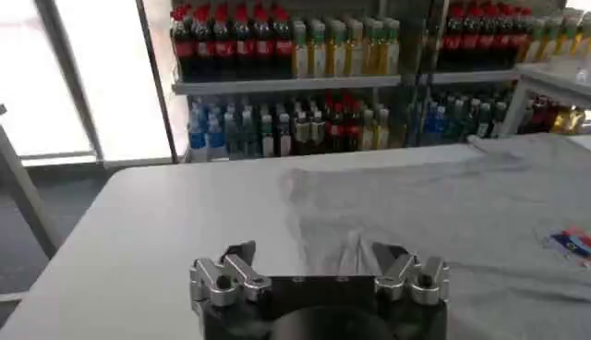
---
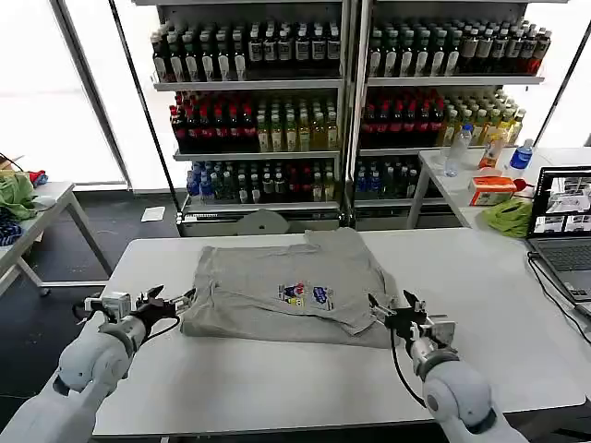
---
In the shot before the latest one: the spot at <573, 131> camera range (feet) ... 5
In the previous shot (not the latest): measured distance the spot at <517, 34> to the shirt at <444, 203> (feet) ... 4
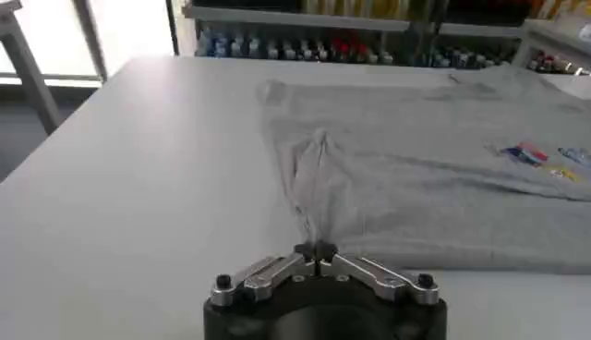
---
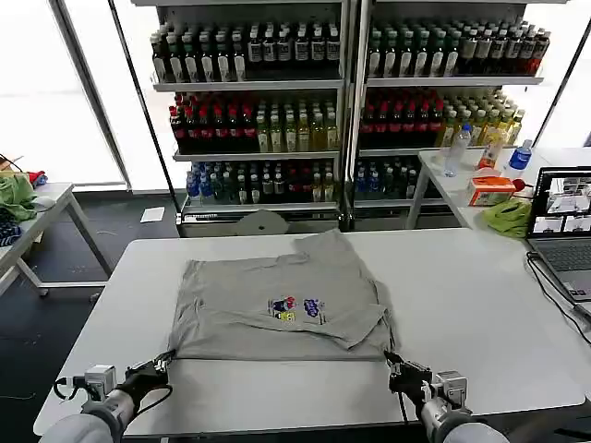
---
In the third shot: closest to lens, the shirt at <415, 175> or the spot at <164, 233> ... spot at <164, 233>
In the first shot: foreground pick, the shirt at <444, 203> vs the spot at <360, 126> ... shirt at <444, 203>
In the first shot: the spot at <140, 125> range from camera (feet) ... 6
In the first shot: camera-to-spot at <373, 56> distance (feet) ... 4
